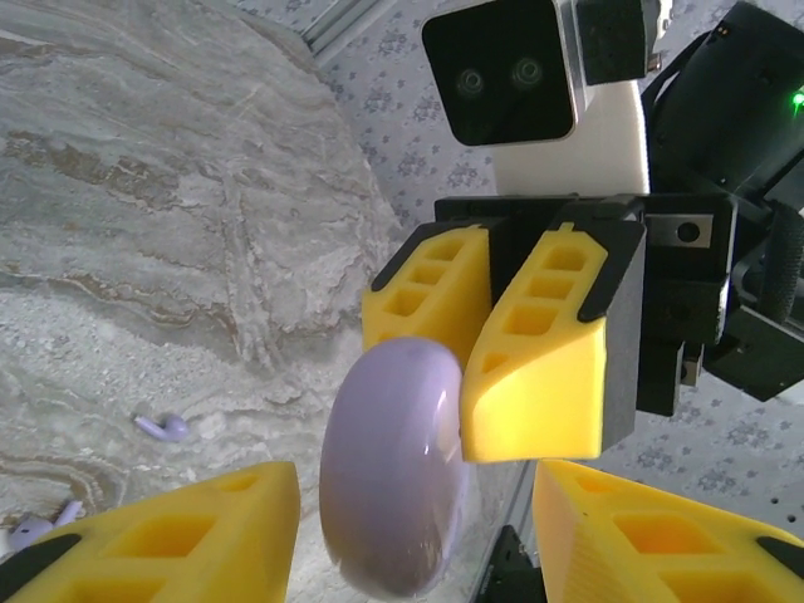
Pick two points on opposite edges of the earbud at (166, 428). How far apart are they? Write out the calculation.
Physical size ≈ 2.8 cm
Opposite edges: (140, 428), (187, 428)
Size in pixels = 187 − 140 = 47 px
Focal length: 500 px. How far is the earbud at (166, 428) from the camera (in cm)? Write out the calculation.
Depth = focal length × physical size ÷ size in pixels = 500 × 2.8 ÷ 47 = 29.8 cm
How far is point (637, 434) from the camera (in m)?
0.753
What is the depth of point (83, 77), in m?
0.376
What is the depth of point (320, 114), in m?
0.675
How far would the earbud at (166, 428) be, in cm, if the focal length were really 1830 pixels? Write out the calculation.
Depth = focal length × physical size ÷ size in pixels = 1830 × 2.8 ÷ 47 = 109.0 cm
